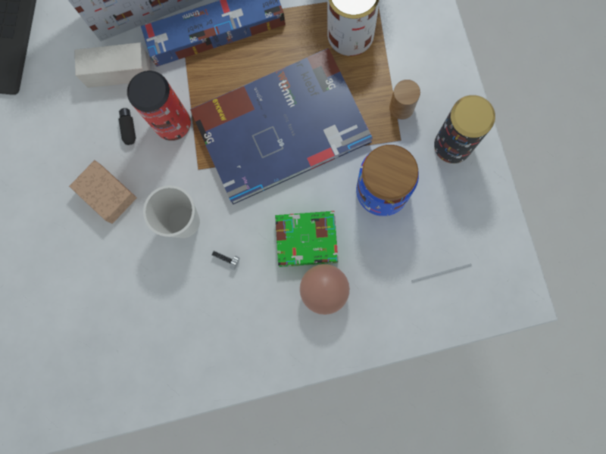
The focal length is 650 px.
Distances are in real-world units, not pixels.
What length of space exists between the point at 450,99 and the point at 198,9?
0.38 meters

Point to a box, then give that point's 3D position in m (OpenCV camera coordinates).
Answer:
(102, 191), at (-0.272, -0.048, 0.885)

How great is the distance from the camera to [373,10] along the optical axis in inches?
32.16

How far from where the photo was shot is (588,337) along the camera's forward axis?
1724 millimetres

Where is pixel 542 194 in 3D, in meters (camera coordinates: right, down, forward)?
(0.657, -0.088, 1.786)

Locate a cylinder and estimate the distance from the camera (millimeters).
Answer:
(404, 99), 855 millimeters

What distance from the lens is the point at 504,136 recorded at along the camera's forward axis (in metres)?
1.81

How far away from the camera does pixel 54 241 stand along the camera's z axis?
2.979ft

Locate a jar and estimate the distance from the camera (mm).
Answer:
(387, 179), 787 mm

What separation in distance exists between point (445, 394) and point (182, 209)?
3.542 ft

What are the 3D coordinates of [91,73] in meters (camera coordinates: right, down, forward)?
(-0.290, -0.210, 0.894)

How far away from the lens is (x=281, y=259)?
2.844 feet

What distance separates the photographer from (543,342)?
5.663ft

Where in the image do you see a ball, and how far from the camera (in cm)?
(324, 289), 81.8 cm

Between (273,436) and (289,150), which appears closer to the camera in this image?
(289,150)

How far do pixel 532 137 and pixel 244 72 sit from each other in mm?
1136

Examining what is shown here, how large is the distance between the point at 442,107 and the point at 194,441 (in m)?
1.19

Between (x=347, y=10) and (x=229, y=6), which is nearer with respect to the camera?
(x=347, y=10)

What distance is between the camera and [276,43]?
93.9 cm

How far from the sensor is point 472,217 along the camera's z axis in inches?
35.10

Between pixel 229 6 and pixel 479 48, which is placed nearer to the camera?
pixel 229 6
